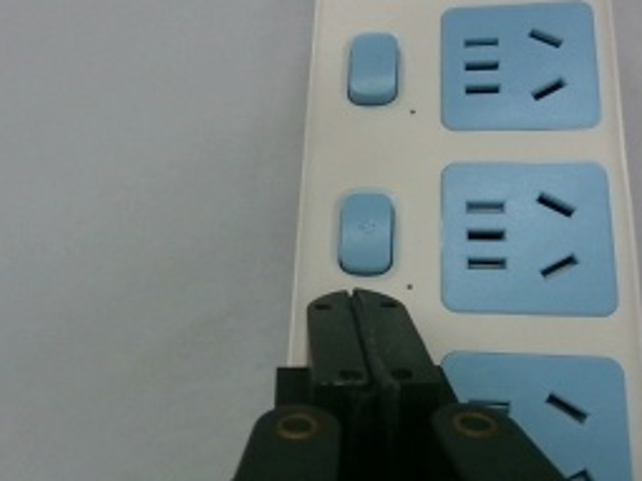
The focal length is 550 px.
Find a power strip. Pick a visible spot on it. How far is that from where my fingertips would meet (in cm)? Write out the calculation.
Where the fingertips would meet: pixel (356, 331), depth ≈ 11.2 cm
Power strip: pixel (469, 217), depth ≈ 11.6 cm
Forward = object depth - fingertip depth = 11.6 - 11.2 = 0.4 cm
Right of the fingertips ≈ 2.4 cm
Down from the fingertips ≈ -2.4 cm
Straight-line distance = √(forward² + right² + down²) = √(0.4² + 2.4² + (-2.4)²) = 3.4 cm
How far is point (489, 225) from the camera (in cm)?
11.5
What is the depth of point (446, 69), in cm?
12.7
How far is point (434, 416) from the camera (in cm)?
7.1
